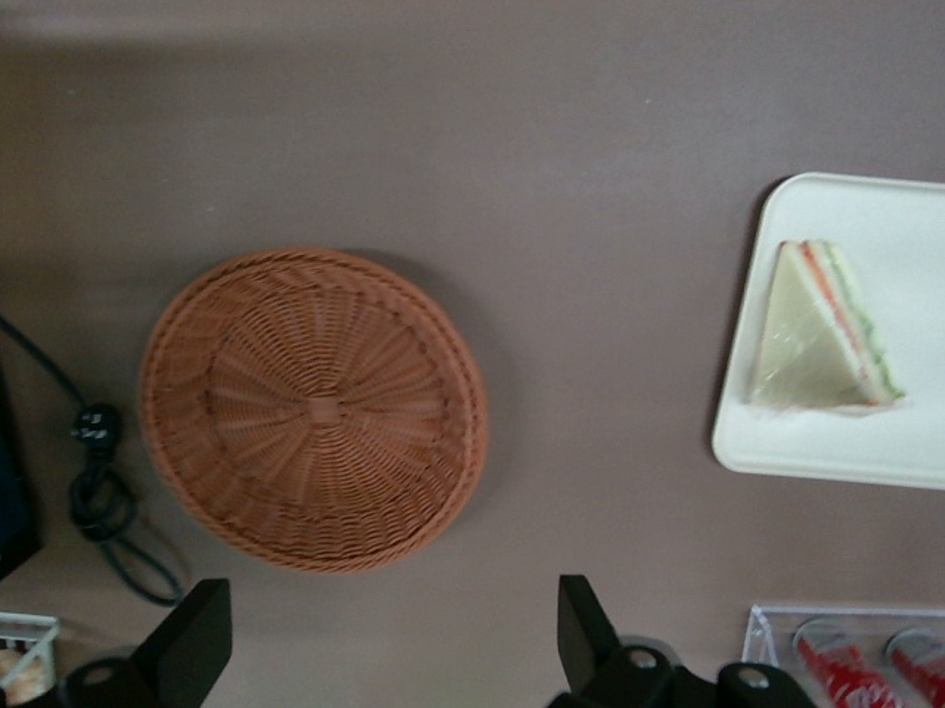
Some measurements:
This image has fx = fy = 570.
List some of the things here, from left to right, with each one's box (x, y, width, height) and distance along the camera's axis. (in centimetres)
- brown wicker basket: [142, 249, 345, 323]; 52.0 cm
- white rectangular tray: [713, 173, 232, 315]; 47.5 cm
- clear plastic container: [741, 606, 204, 102]; 58.0 cm
- wrapped sandwich: [750, 240, 155, 173]; 44.9 cm
- red soda can: [793, 620, 112, 88]; 56.9 cm

